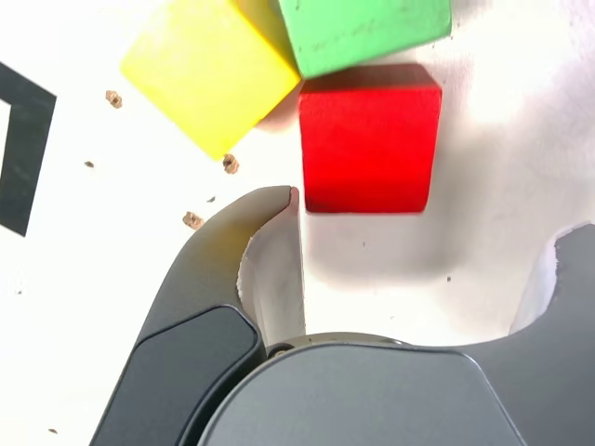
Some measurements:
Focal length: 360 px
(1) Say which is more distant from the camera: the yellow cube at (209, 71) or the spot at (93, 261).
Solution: the spot at (93, 261)
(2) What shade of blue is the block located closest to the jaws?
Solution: It is red, not blue
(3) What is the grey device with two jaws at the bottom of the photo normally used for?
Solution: Gripping and holding objects
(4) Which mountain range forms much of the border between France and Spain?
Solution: The Pyrenees form much of the border between France and Spain.
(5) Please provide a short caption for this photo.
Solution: A grey gripper approaches a group of colourful blocks on a pale, marked surface.
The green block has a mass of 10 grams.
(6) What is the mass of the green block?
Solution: The green block has a mass of 10 grams.
